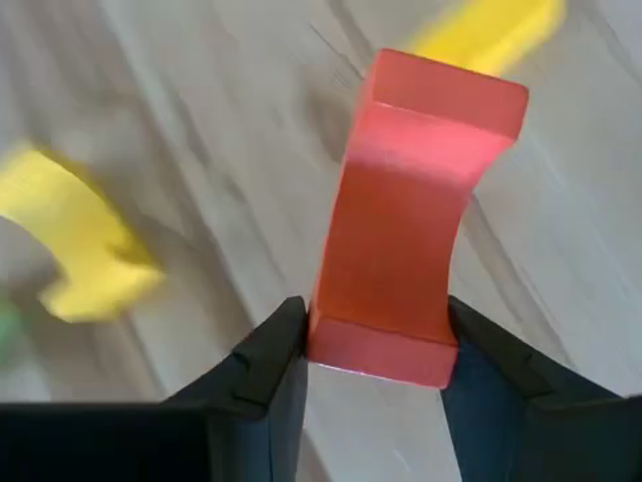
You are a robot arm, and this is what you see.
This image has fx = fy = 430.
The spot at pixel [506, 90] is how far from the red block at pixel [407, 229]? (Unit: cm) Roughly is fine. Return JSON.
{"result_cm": 3}
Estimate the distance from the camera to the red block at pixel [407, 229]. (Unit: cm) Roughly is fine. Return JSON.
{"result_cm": 10}
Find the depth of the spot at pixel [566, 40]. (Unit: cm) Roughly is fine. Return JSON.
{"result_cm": 17}
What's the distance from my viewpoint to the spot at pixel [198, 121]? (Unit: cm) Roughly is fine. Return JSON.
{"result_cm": 19}
